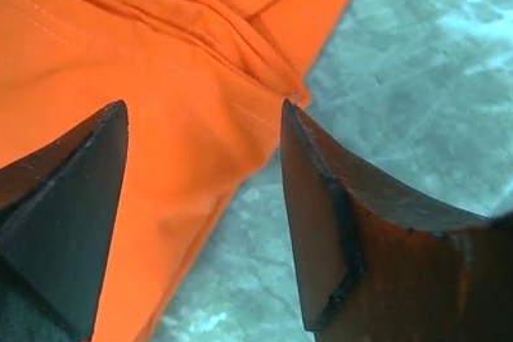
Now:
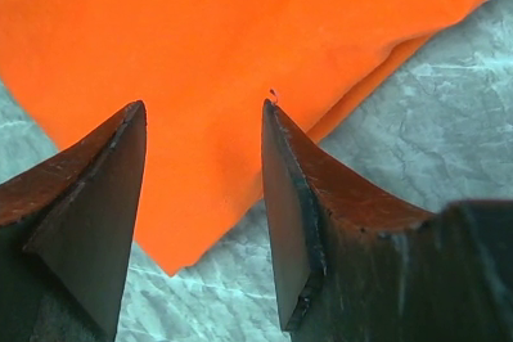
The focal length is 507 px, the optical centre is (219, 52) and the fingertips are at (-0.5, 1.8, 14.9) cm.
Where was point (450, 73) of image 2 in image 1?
[275, 192]
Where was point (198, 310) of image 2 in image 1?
out of view
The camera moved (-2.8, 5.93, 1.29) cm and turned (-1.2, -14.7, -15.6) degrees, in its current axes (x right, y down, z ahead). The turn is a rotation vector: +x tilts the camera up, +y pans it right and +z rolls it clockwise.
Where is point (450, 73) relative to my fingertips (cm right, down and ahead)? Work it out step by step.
Match in image 1: (275, 192)
Lens distortion: small
Corrected for the turn = (275, 192) rotated by (1.2, 14.7, 15.6) degrees = (370, 216)
Parallax in y = 216 - 73 = 143 px
Pixels from centre = 216 - 52 = 164 px
Depth = (focal length * move down - pixels from centre * move ahead) / parallax = (507 * 5.93 - 164 * 1.29) / 143 = (3006.51 - 211.56) / 143 = 2794.95 / 143 = 19.5 cm
Right of the camera = (x - centre x) * depth / focal length = (450 - 219) * 19.5 / 507 = 8.9 cm
Down from the camera = (y - centre y) * depth / focal length = (73 - 52) * 19.5 / 507 = 0.8 cm
From the fingertips = (right, down, depth) - fingertips = (8.9, 0.8, 19.5) - (-0.5, 1.8, 14.9) = (9.4, -1.0, 4.6) cm
Between the fingers? no
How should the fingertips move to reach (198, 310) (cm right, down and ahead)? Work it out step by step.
Match in image 1: out of view, so can't triangulate
Estimated depth: about 25.2 cm
Right of the camera = (x - centre x) * depth / focal length = (198 - 219) * 25.2 / 507 = -1.0 cm
Down from the camera = (y - centre y) * depth / focal length = (310 - 52) * 25.2 / 507 = 12.8 cm
From the fingertips = (right, down, depth) - fingertips = (-1.0, 12.8, 25.2) - (-0.5, 1.8, 14.9) = (-0.5, 11.0, 10.3) cm
Between the fingers? no
